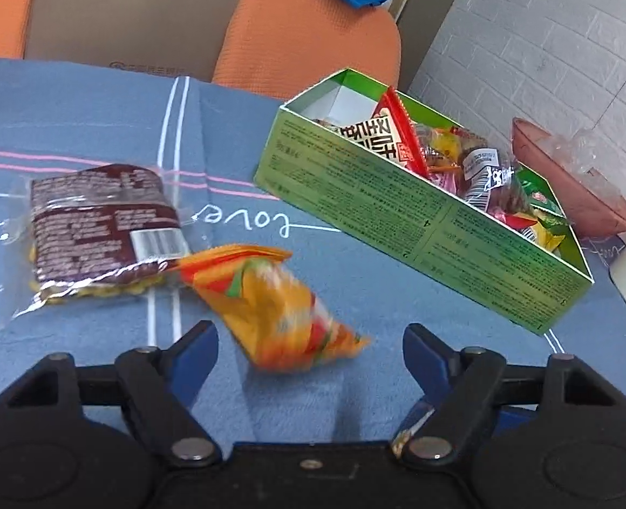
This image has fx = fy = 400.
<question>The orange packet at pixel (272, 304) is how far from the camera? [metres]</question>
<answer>It's about 0.15m away.</answer>
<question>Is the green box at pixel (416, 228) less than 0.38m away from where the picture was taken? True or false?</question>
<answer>True.</answer>
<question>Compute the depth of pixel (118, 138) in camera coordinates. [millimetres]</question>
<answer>Around 284mm.</answer>
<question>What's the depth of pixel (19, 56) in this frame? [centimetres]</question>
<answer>It's 53cm away.</answer>
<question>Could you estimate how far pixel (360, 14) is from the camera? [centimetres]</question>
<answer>Approximately 66cm.</answer>
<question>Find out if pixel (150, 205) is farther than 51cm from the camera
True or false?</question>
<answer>False.</answer>
